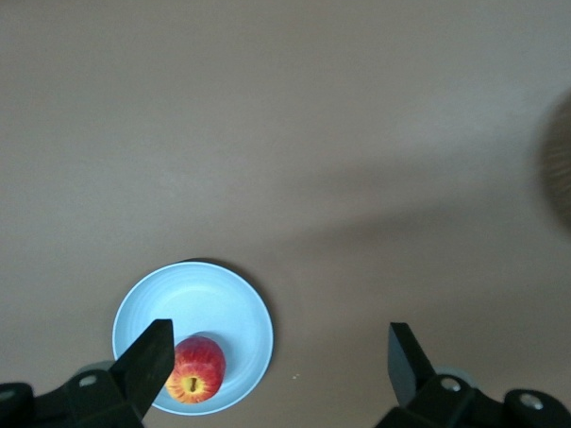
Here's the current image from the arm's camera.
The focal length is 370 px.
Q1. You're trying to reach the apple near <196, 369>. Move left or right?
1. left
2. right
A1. 1

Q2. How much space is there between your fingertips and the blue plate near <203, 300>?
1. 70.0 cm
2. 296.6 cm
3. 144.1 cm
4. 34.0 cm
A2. 4

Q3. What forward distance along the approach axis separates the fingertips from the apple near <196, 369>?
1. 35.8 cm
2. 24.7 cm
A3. 2

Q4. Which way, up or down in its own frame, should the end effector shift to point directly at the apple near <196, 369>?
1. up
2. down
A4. 2

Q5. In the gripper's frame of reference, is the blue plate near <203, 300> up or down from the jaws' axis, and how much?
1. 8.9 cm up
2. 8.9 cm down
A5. 2

